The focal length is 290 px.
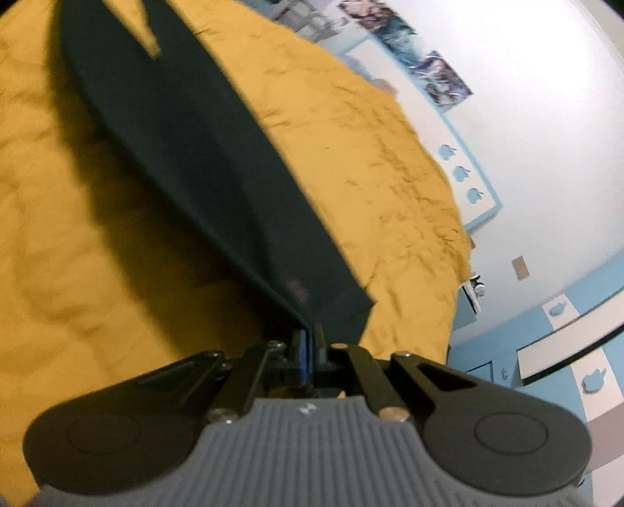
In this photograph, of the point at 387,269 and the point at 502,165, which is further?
the point at 502,165

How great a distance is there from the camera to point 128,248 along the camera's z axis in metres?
0.176

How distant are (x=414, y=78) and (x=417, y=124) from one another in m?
0.366

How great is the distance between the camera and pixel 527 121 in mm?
1368

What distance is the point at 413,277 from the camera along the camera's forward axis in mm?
721

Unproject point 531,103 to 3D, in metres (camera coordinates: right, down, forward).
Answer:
(1.504, -1.075, 1.309)

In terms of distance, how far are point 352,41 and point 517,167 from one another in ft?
4.938

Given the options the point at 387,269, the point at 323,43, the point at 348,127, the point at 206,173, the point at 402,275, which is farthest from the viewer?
the point at 323,43

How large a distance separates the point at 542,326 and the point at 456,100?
63.69 inches

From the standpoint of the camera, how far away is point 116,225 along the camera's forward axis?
0.569 ft

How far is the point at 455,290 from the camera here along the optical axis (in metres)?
1.071

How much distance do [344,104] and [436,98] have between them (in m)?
0.946

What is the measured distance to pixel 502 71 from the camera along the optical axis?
1.327m

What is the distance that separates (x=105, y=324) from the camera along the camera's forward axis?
0.474ft

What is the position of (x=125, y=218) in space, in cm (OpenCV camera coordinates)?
(-13.4, -3.2, 18.1)

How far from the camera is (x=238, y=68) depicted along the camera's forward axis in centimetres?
55.2

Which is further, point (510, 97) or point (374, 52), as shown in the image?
point (374, 52)

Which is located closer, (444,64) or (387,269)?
(387,269)

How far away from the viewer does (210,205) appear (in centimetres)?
24.9

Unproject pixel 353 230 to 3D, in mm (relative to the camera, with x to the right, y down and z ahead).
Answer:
(83, -60, 541)

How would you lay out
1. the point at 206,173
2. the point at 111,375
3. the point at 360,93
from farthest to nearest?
the point at 360,93 → the point at 206,173 → the point at 111,375

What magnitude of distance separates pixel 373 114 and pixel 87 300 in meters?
1.477

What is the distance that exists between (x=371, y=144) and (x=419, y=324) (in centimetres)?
83.3
